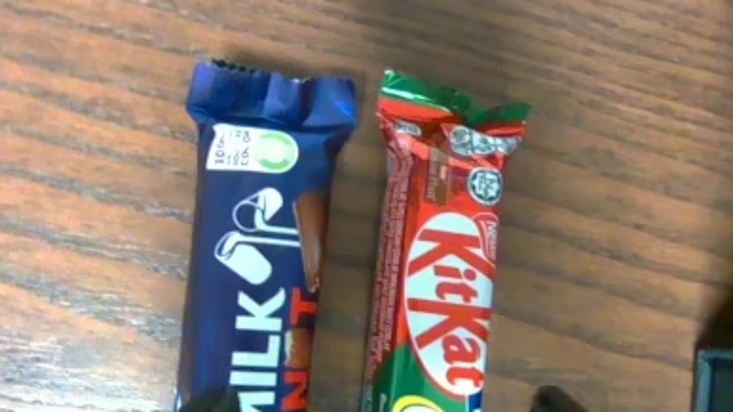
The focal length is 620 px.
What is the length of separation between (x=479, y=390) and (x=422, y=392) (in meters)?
0.013

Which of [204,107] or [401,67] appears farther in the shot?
[401,67]

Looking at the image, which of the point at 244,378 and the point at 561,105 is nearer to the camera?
the point at 244,378

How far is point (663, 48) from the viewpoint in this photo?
0.604 ft

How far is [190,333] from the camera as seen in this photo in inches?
5.23

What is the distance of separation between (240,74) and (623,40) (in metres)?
0.115

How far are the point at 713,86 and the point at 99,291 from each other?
0.599 feet

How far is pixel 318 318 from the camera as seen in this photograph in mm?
155

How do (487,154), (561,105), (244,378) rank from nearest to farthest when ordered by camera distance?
1. (244,378)
2. (487,154)
3. (561,105)

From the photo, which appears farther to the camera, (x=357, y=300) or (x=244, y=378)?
(x=357, y=300)

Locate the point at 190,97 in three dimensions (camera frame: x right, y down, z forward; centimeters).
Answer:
(-4.0, -2.4, 14.0)

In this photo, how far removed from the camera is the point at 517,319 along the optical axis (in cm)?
16.4

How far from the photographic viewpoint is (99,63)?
0.154m

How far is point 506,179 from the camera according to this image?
169 mm

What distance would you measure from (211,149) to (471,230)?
6.2 centimetres

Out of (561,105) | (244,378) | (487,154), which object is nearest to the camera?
(244,378)

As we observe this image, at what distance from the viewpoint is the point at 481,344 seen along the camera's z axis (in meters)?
0.140

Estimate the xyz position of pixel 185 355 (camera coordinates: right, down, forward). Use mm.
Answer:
(-39, 32, 134)

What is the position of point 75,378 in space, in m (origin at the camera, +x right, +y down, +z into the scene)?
(-0.067, 0.040, 0.143)

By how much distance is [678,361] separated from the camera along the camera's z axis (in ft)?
0.559

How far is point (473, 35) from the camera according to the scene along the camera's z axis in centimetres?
17.3

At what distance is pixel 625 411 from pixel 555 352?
0.026m

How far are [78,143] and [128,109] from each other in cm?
1.4
